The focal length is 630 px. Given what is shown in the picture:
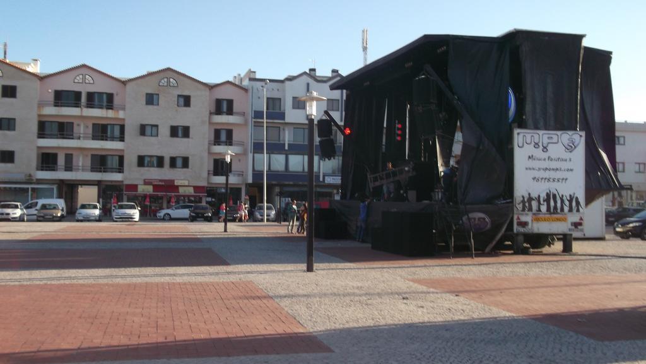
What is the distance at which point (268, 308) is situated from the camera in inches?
365

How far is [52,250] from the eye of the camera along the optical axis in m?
18.1

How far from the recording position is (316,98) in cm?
1364

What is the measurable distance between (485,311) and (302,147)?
5193 centimetres

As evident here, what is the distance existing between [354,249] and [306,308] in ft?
34.7

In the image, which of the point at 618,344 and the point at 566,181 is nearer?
the point at 618,344

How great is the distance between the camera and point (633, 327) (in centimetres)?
843

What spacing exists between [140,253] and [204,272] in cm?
500

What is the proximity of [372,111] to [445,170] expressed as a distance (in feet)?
22.9

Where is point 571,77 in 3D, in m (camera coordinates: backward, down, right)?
(-19.06, -3.17, 7.53)

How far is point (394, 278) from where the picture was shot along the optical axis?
12.9m

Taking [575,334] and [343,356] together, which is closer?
[343,356]

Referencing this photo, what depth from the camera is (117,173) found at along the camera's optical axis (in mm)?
57781

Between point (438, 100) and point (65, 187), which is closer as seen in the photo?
point (438, 100)

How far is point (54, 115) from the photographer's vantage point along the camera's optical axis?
5666 cm

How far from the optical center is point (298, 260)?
53.2 feet

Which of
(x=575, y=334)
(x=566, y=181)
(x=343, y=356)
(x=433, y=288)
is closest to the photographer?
(x=343, y=356)

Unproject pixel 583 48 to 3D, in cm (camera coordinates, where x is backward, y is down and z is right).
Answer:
(-1959, -416, 809)

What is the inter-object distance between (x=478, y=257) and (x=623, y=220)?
14.1 m

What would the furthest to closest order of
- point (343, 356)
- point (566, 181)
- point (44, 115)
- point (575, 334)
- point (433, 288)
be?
1. point (44, 115)
2. point (566, 181)
3. point (433, 288)
4. point (575, 334)
5. point (343, 356)

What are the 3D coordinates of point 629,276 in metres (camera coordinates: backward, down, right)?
(-13.67, 2.05, 6.64)

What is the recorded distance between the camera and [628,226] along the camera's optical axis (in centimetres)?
2766

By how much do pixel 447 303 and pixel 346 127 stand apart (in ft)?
59.6
